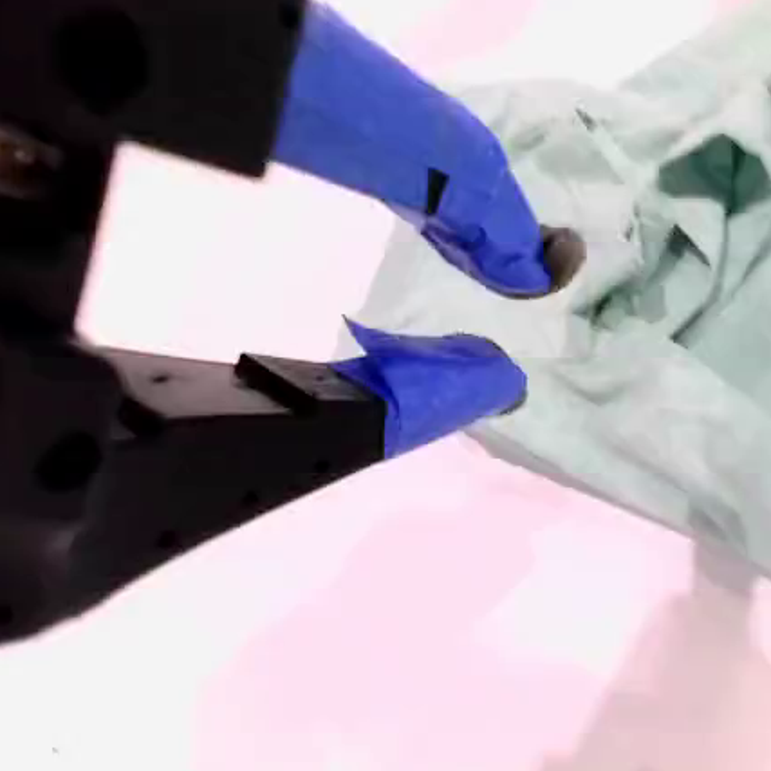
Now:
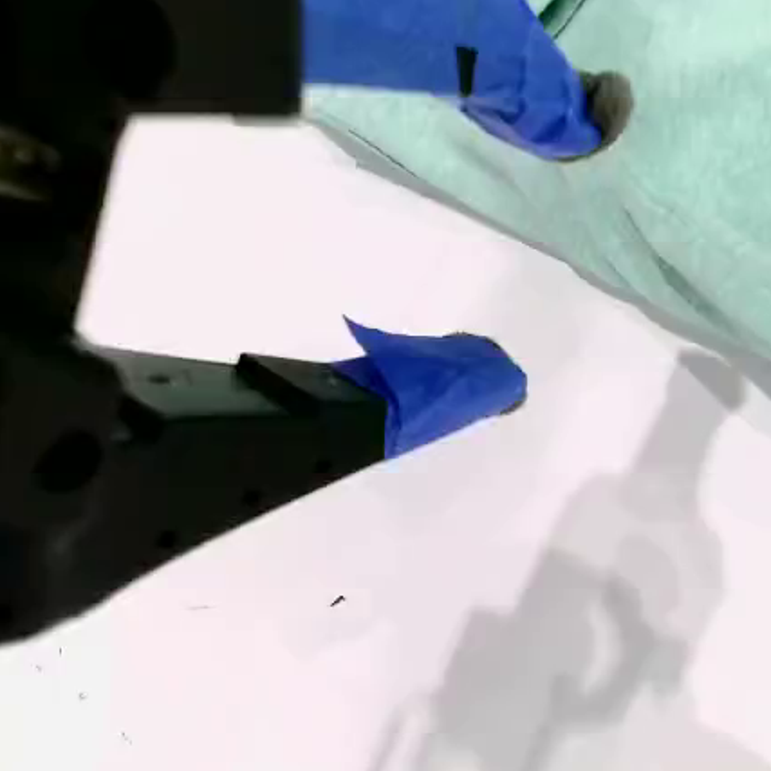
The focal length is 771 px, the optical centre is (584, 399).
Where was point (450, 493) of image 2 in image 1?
[657, 738]
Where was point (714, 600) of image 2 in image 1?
out of view
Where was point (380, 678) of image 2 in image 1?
out of view
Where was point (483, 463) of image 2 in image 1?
[693, 705]
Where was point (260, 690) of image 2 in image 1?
out of view
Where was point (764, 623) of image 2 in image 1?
out of view
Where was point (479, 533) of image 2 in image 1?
out of view
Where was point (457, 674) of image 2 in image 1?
out of view
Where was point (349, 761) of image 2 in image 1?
out of view
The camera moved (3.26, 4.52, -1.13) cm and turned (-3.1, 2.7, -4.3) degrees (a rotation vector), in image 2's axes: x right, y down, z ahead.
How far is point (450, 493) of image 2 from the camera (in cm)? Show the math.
Match in image 1: (657, 738)
Lens distortion: too large to triangulate
Estimated depth ≈ 17.9 cm
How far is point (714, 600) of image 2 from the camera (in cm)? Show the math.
Match in image 1: out of view, so can't triangulate
Estimated depth ≈ 14.2 cm
